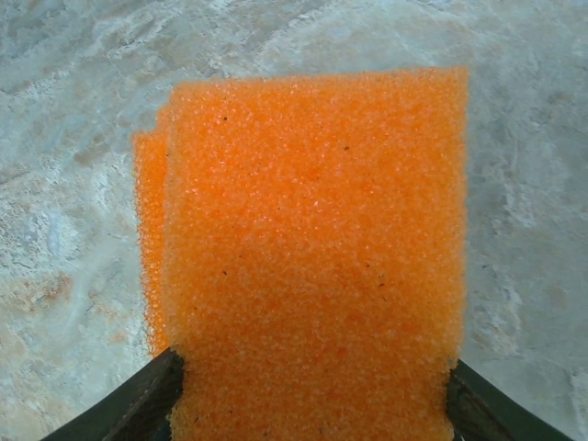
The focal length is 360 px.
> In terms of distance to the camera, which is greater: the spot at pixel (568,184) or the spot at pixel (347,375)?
The spot at pixel (568,184) is the farther one.
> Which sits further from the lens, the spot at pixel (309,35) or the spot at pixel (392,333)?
Looks like the spot at pixel (309,35).
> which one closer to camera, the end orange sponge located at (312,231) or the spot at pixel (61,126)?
The end orange sponge located at (312,231).
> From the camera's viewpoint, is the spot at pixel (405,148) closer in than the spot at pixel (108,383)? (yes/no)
yes
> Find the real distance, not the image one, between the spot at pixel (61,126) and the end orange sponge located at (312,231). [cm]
Around 15.0 cm, point to point.
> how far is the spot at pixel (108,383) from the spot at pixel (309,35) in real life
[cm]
Roughly 17.2 cm in a straight line.
